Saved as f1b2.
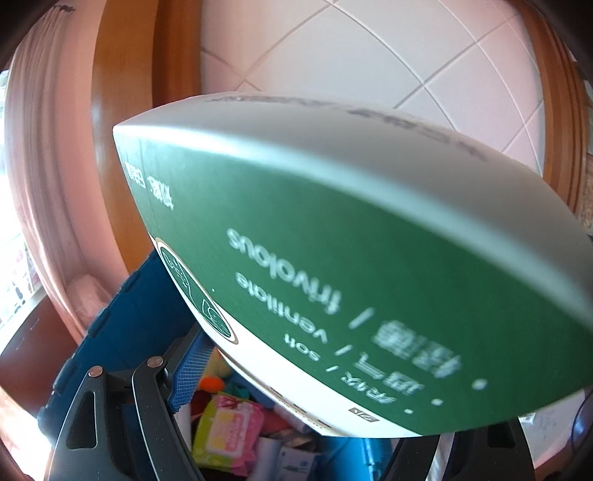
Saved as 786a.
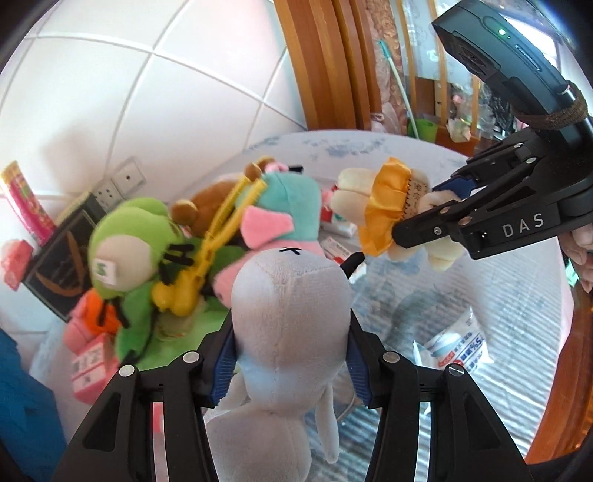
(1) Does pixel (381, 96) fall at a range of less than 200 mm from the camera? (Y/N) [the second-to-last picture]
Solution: N
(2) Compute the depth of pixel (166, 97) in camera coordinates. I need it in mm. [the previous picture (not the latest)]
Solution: 496 mm
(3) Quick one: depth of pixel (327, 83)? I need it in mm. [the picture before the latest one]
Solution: 557 mm
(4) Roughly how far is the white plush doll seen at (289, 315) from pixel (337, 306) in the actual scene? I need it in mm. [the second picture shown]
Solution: 21 mm
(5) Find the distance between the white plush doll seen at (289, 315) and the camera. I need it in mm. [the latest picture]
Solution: 81 mm
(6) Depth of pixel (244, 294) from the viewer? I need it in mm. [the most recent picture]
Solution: 88 mm
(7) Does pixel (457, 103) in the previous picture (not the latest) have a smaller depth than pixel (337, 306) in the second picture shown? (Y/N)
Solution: N
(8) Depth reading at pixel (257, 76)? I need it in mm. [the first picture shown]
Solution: 557 mm
